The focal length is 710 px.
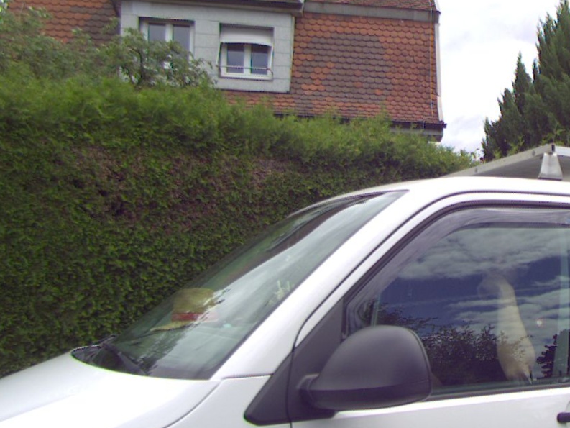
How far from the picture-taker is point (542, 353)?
218 centimetres

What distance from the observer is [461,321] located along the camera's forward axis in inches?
96.5

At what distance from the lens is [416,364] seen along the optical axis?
104 inches

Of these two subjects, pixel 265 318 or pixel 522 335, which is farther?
pixel 522 335

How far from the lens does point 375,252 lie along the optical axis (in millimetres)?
2007

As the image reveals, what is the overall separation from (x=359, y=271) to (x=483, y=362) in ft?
1.86

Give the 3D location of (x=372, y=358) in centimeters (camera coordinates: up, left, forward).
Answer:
(-71, -44, 357)

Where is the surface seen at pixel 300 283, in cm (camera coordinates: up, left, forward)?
(-18, -4, 192)

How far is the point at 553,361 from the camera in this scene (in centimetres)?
216

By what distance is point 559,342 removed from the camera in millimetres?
2158

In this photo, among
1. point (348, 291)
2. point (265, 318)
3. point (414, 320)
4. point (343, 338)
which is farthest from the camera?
point (414, 320)

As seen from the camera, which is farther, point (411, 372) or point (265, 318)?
point (411, 372)

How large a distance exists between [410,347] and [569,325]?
1.25 meters

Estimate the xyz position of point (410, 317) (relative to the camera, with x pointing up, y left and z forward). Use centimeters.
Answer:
(-46, -57, 323)

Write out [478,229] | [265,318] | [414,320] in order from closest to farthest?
[265,318]
[478,229]
[414,320]

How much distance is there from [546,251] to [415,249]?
2.00 feet

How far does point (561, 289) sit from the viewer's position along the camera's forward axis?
2155mm

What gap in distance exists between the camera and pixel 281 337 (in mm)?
1851

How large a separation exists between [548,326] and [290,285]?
893mm

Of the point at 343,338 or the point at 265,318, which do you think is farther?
the point at 265,318

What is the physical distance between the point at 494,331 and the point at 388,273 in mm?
502

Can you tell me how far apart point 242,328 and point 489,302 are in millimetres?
908

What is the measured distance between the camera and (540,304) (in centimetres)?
228
